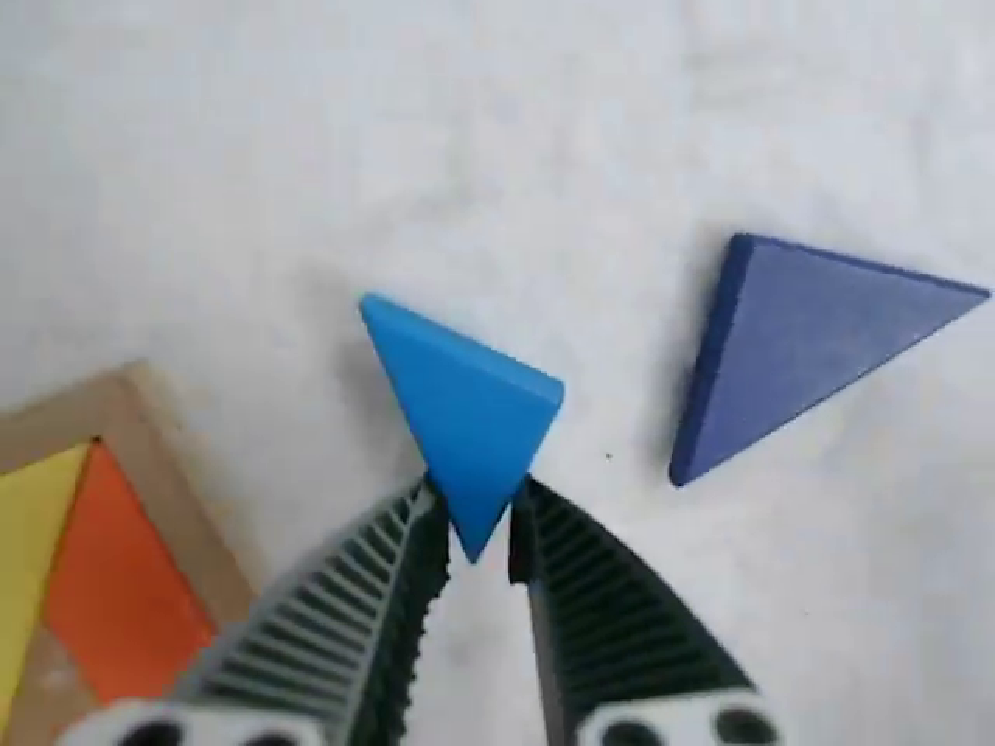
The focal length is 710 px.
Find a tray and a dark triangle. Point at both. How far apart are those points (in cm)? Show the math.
Tray: at (164, 457), depth ~ 12.4 cm
Dark triangle: at (801, 350), depth ~ 12.1 cm
Difference in the image plane ~ 11.2 cm
Depth difference = 12.4 - 12.1 = 0.3 cm
Total distance = sqrt(difference in the image plane**2 + depth difference**2) = sqrt(11.2**2 + 0.3**2) = 11.2 cm
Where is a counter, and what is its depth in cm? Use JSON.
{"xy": [468, 140], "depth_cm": 11.1}
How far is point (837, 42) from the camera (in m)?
0.11
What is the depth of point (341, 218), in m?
0.11
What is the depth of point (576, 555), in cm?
10.6
